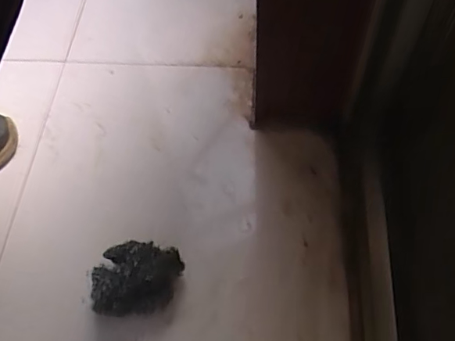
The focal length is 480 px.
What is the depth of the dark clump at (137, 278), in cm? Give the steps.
Edges: (91, 269), (184, 269)
Physical size ~ 9.7 cm
Size in the image = 184 - 91 = 93 px
Depth = focal length * physical size / size in the image = 480 * 9.7 / 93 = 50.1 cm
